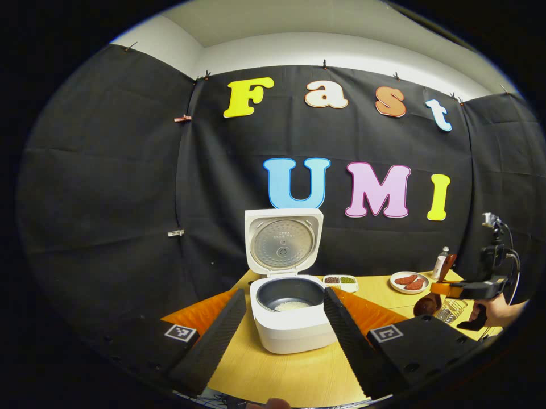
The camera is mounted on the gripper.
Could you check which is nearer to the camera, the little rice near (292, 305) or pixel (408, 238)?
It's the little rice near (292, 305).
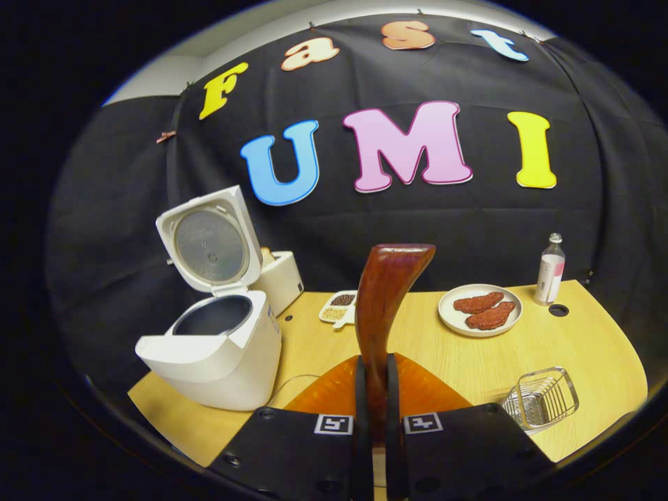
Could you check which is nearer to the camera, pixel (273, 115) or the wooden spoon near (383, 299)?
It's the wooden spoon near (383, 299).
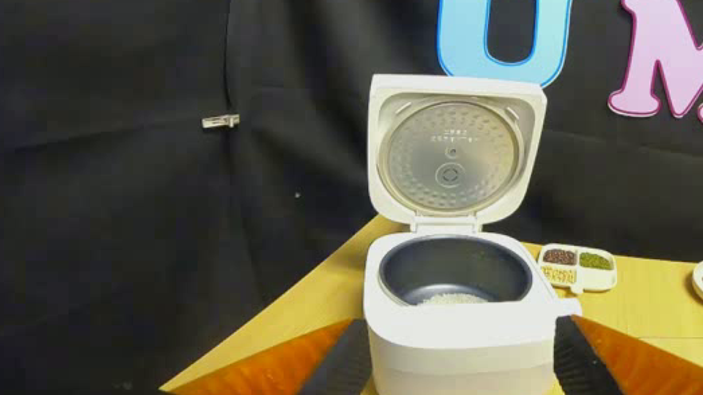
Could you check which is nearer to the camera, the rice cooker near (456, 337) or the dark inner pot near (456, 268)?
It's the rice cooker.
